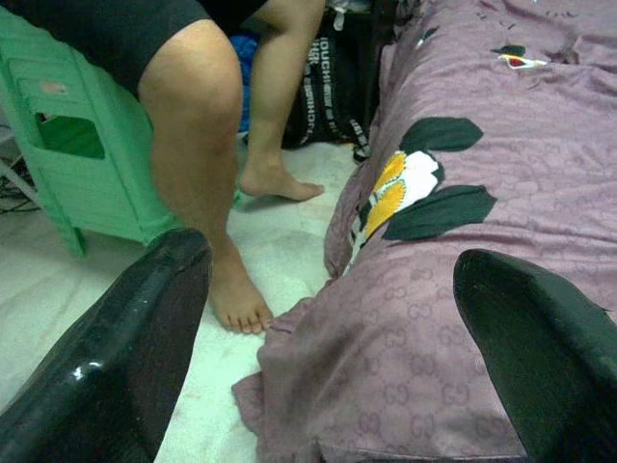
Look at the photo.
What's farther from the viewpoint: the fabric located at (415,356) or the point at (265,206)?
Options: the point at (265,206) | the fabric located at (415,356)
the point at (265,206)
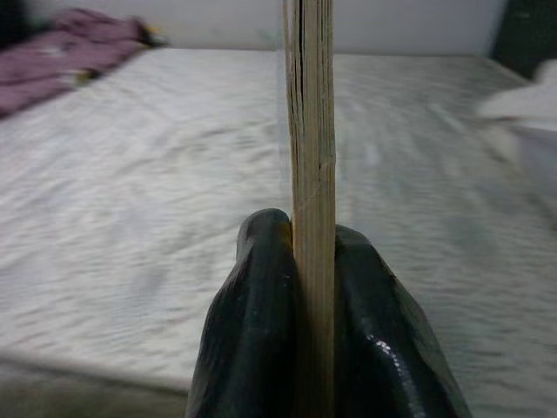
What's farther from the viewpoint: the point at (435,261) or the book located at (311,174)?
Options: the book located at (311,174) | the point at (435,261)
the point at (435,261)
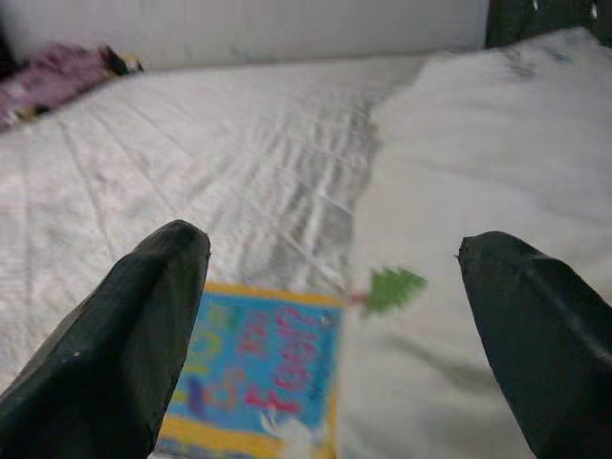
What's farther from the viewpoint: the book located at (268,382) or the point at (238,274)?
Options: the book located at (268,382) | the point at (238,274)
the point at (238,274)
